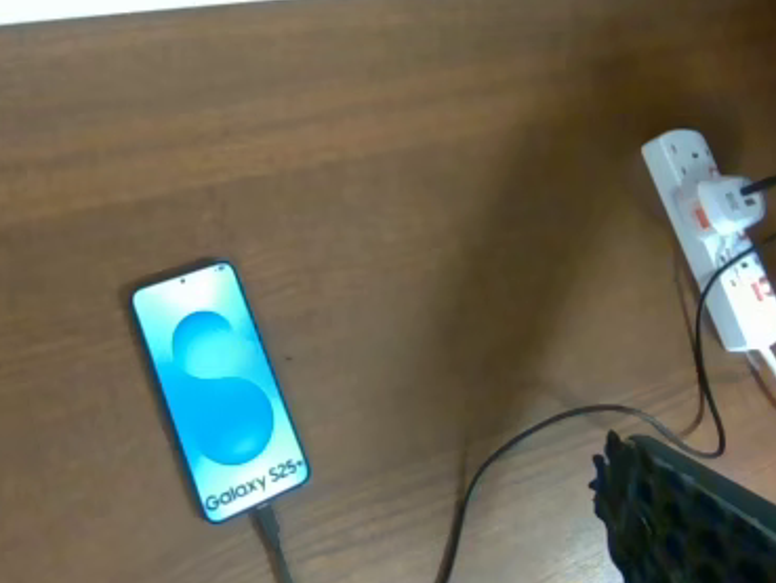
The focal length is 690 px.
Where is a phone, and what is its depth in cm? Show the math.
Position in the image: (234, 426)
Endpoints: (175, 276), (260, 503)
Apparent size = √((260 - 175)² + (503 - 276)²) = 242 px
Real size ≈ 15.7 cm
Distance = focal length · real size / apparent size = 690 · 15.7 / 242 = 44.8 cm
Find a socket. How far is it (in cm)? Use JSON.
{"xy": [743, 299], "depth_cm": 60.0}
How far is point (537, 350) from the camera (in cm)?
54.7
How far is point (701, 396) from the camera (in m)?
0.585
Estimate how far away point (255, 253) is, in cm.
49.8
